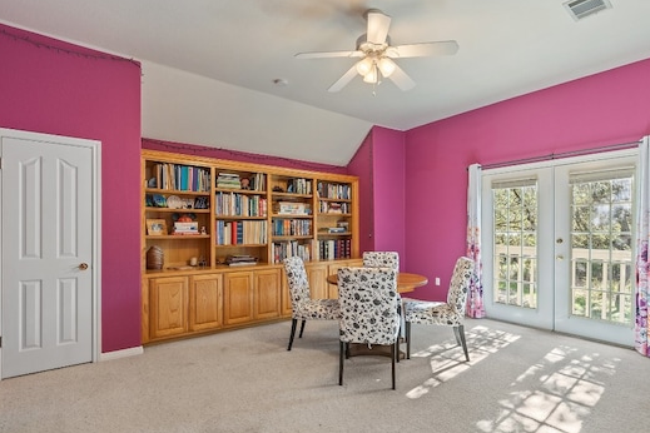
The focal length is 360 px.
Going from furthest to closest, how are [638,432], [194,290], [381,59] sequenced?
1. [194,290]
2. [381,59]
3. [638,432]

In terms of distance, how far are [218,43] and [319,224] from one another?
306 centimetres

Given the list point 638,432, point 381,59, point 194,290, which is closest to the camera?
point 638,432

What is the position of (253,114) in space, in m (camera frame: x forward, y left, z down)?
(4.57, 0.88, -1.25)

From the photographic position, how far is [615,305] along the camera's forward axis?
3569mm

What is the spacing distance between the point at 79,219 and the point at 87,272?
47 centimetres

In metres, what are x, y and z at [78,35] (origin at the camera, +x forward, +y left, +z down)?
(3.21, 2.07, -1.51)

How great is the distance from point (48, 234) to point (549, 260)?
5049mm

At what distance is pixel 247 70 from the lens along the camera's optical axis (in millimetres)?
3790

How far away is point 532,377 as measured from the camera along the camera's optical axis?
2778 millimetres

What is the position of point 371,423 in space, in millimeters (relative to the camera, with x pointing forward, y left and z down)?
(2146, -289, 1285)

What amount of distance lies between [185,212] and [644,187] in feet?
15.7

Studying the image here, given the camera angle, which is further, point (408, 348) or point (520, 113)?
point (520, 113)

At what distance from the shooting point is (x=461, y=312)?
10.4 feet

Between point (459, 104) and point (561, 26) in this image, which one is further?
point (459, 104)

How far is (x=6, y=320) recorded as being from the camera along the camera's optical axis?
297cm

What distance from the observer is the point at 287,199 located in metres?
5.37

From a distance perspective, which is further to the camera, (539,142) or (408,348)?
(539,142)

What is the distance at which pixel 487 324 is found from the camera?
4.32 meters

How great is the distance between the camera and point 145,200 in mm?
4118

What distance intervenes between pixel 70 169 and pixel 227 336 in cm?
224

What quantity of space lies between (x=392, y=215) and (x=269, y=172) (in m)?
2.05

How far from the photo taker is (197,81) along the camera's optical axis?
13.0ft
